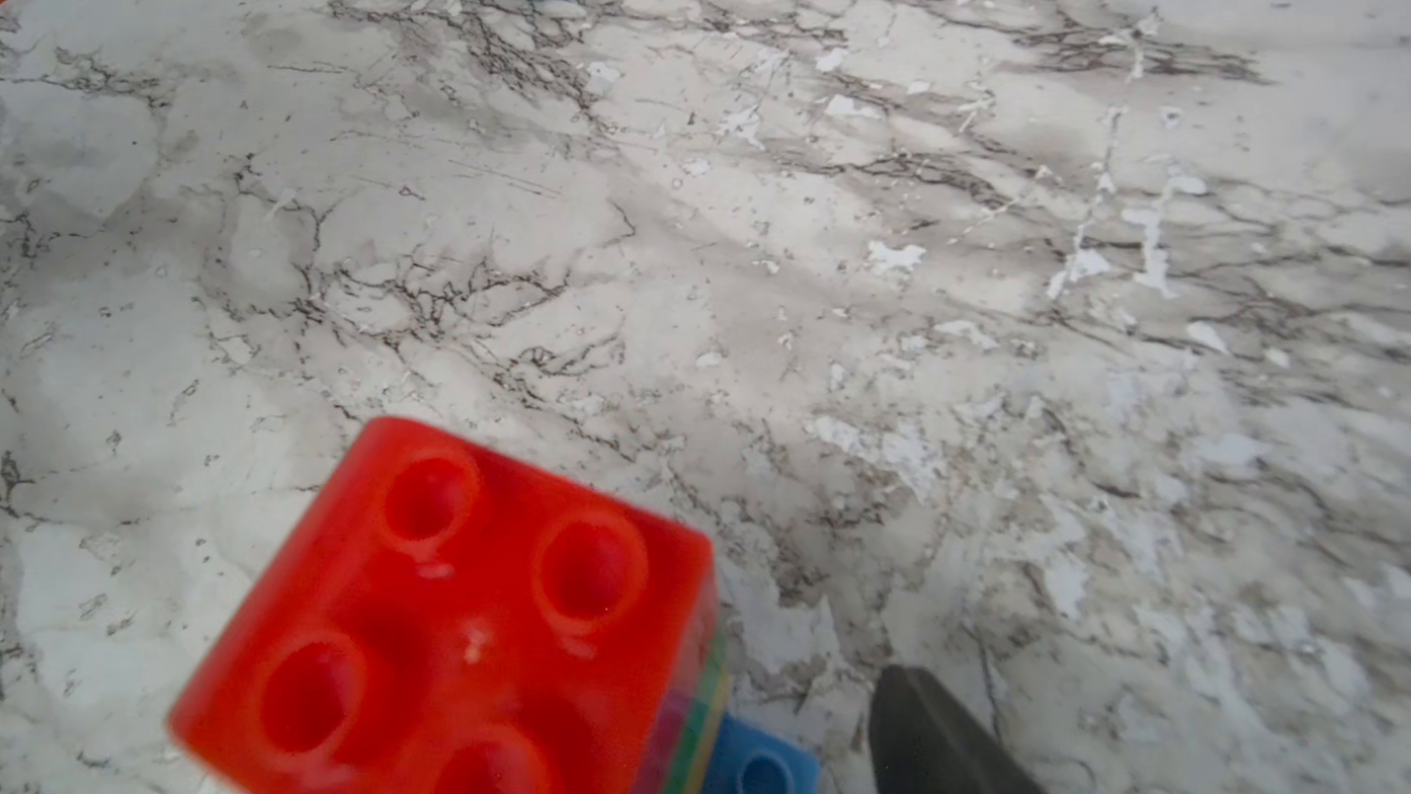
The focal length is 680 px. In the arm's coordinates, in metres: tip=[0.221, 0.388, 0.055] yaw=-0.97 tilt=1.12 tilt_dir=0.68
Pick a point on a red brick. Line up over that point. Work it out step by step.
Red brick: at (450, 670)
Where the gripper would land: (631, 716)
Gap right in the picture: about -0.012 m
Gap up in the picture: about -0.003 m
Picture right, in the arm's axes = (cos(yaw), sin(yaw)) = (cos(-0.97), sin(-0.97)) = (0.565, -0.825)
Picture up, in the arm's axes = (-sin(yaw), cos(yaw)) = (0.825, 0.565)
Move = gap right * picture right + gap up * picture up = -0.012 * (0.565, -0.825) + (-0.003) * (0.825, 0.565) = (-0.009, 0.008) m
New position = tip + move = (0.221, 0.388) + (-0.009, 0.008) = (0.212, 0.396) m
Length of the move = sqrt((-0.009)^2 + 0.008^2) = 0.012 m
Lined up to begin with (within 0.02 m)? 0.012 < 0.02, so yes
